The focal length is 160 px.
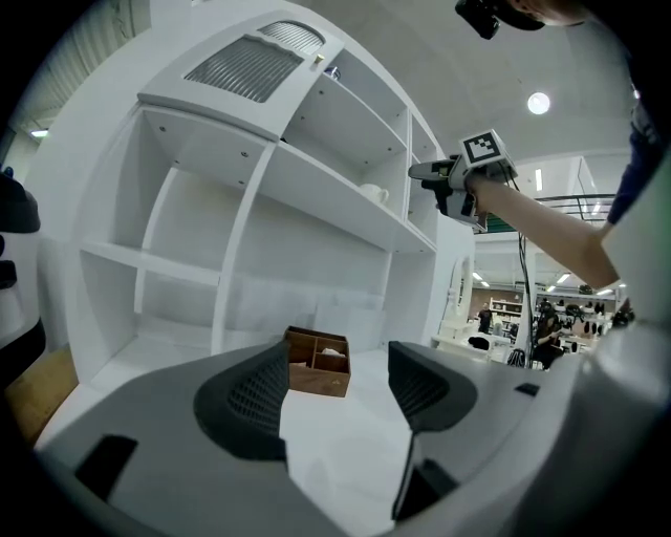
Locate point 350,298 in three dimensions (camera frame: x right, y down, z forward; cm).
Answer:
(6.2, 13.9, 70.0)

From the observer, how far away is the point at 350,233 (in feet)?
2.24

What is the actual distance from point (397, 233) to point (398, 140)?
0.35 meters

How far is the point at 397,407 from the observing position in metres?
0.32

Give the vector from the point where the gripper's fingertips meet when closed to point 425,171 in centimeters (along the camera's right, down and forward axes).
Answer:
(17.3, -25.1, 16.1)

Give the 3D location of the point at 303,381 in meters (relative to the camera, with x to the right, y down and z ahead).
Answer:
(-0.081, 0.277, 0.332)

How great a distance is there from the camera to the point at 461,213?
0.23m

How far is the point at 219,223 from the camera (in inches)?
15.49

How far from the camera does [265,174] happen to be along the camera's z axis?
33.0 cm

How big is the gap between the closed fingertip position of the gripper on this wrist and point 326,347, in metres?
0.39

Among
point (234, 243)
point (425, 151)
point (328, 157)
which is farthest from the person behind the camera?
point (425, 151)

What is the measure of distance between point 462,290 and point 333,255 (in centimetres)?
190.6

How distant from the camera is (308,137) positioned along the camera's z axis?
0.51 meters

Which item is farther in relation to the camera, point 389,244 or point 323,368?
point 389,244

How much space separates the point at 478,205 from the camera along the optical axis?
0.20 metres

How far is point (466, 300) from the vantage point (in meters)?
1.66

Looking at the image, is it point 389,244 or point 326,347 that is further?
point 389,244

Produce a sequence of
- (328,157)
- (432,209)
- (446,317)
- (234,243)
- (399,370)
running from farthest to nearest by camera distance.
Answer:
(446,317) → (432,209) → (328,157) → (234,243) → (399,370)

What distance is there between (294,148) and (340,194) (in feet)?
0.52

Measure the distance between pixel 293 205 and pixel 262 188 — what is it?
0.372 feet

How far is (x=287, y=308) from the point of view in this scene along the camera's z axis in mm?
543

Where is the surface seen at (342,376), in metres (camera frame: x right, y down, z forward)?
(0.013, 0.265, 0.342)

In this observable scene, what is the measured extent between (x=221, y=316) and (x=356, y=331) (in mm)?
567

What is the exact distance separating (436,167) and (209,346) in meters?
0.72

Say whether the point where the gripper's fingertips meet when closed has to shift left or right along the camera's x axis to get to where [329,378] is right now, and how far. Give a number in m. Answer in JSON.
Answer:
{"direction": "left", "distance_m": 0.025}

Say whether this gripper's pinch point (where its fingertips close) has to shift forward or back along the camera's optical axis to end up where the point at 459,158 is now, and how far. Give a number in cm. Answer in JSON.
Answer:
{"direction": "forward", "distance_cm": 8.4}

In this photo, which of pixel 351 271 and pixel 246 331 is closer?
pixel 246 331
